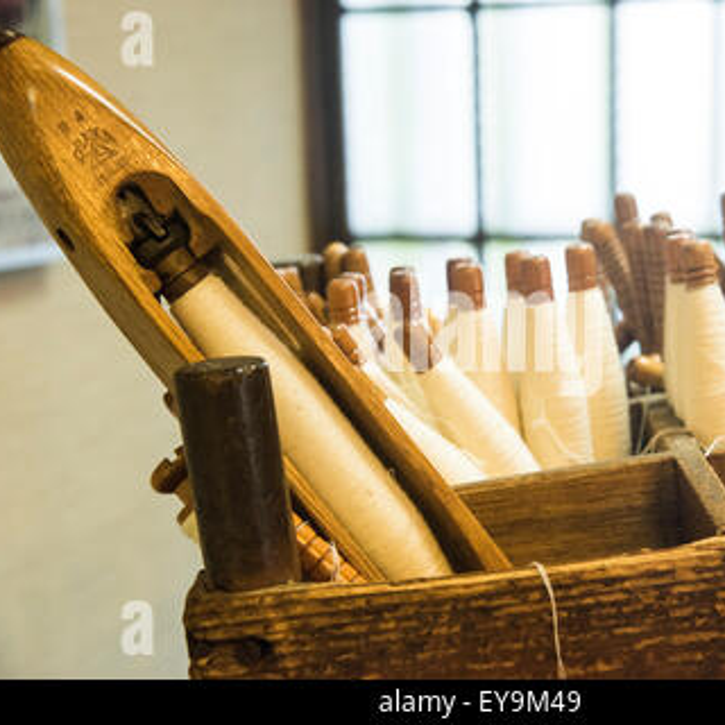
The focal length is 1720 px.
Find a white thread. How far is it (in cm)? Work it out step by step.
Position in the image: (318, 436)
Edges: (195, 286), (429, 574)
Span in pixels = √((429 - 195)² + (574 - 286)²) = 371 px
Real span ≈ 13.4 cm
Depth = focal length × real span / span in pixels = 1720 × 13.4 / 371 = 62.1 cm
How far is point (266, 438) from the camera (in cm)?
56.1
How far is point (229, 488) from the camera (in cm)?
56.0
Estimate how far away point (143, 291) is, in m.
0.589
